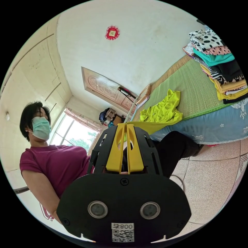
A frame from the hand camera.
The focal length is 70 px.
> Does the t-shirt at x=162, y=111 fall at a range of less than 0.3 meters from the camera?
Nope.
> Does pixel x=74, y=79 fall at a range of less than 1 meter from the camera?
Nope.
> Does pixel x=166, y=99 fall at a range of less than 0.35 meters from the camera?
Nope.
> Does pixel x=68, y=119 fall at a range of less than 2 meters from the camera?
Nope.
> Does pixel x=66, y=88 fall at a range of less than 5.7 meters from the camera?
Yep.
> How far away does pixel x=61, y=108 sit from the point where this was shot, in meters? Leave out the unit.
2.91
